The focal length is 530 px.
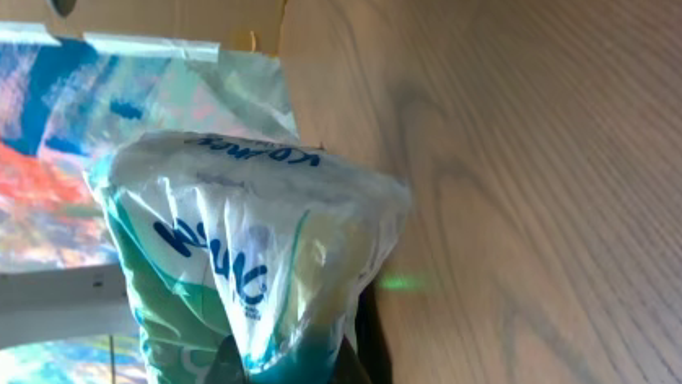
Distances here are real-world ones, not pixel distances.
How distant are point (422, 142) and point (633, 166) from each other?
18.2 cm

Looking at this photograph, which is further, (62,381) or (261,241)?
(62,381)

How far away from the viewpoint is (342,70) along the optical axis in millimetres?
576

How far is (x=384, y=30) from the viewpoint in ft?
1.546

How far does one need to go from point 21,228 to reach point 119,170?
49.09 inches

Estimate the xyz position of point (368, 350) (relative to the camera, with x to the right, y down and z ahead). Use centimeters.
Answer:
(2.3, 14.0, 47.5)

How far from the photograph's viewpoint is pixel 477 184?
1.071 ft

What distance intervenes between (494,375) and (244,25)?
756mm

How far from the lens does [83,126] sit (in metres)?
0.975

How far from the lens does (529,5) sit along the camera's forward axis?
0.288 meters

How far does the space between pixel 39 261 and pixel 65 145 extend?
37.8cm

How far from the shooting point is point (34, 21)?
32.13 inches

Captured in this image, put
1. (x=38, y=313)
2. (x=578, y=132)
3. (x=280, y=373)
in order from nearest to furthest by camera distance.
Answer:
(x=280, y=373) < (x=578, y=132) < (x=38, y=313)

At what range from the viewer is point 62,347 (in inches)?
58.01

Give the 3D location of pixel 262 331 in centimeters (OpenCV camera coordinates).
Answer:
(-1.2, 2.1, 7.8)

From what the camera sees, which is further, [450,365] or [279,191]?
[450,365]

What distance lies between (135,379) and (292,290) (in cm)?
178.6

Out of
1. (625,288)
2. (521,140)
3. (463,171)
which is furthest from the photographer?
(463,171)

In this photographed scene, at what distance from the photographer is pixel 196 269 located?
93 millimetres

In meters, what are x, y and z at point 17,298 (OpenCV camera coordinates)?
(-0.278, 0.092, 0.421)

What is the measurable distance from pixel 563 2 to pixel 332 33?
14.93 inches

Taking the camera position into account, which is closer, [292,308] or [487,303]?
[292,308]

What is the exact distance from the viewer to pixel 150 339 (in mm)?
102
